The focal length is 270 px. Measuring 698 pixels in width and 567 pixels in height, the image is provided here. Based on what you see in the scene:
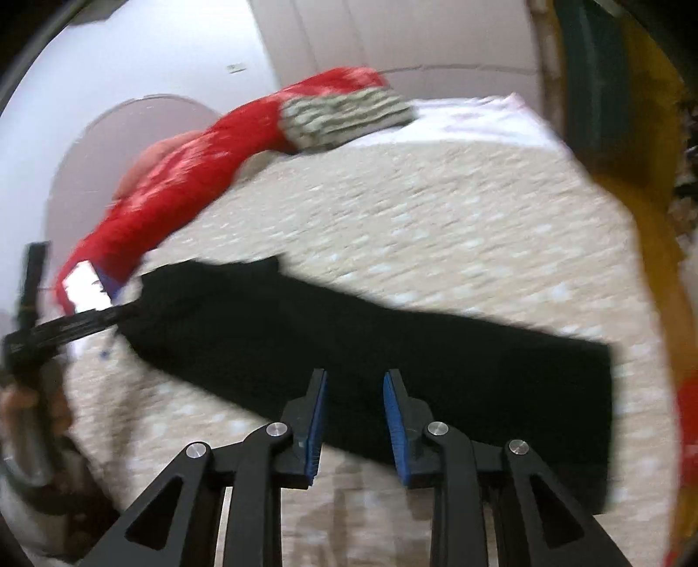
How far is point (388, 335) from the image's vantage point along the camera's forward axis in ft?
0.621

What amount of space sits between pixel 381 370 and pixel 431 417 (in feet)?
0.293

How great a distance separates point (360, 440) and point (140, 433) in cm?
22.9

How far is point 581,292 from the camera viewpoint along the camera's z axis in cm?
17.0

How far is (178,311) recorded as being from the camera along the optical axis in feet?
0.902

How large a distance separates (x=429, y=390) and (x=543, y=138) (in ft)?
2.425

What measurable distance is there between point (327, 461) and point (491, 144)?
1.938 ft

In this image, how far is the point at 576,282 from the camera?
17.7 cm

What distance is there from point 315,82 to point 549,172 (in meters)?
1.068

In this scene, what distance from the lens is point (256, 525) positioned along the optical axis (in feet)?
0.135

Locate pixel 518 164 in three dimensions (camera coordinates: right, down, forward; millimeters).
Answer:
(273, -237, 329)

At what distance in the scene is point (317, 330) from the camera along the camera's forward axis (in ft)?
0.681

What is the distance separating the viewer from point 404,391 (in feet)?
0.330

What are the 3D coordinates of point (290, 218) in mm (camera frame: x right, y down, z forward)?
(-91, -138, 385)

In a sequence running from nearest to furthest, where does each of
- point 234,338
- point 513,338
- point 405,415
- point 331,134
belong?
point 405,415 → point 513,338 → point 234,338 → point 331,134

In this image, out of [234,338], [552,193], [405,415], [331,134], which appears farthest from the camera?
[331,134]

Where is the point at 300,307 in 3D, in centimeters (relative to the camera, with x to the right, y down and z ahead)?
(-4.3, -0.2, 22.6)

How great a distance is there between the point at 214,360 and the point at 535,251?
324mm

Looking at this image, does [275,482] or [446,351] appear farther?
[446,351]

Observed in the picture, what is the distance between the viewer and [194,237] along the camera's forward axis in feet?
1.530

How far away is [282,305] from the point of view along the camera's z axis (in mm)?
233

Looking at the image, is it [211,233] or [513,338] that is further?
[211,233]

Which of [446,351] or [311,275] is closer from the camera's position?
[446,351]
